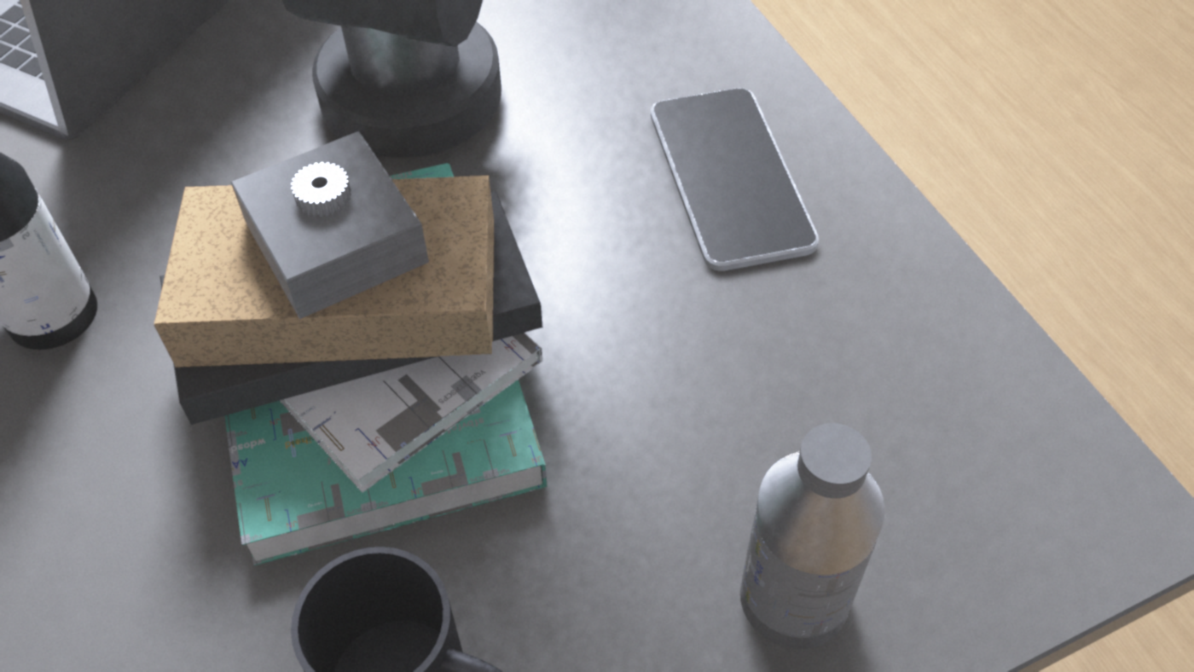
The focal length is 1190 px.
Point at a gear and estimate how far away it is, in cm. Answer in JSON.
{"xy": [321, 189], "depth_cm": 60.6}
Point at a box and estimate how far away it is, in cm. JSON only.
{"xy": [379, 321], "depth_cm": 61.5}
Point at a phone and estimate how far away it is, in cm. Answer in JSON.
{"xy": [733, 180], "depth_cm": 79.4}
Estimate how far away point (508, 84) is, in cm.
86.6
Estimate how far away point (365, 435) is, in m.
0.641
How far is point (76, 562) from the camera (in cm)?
64.1
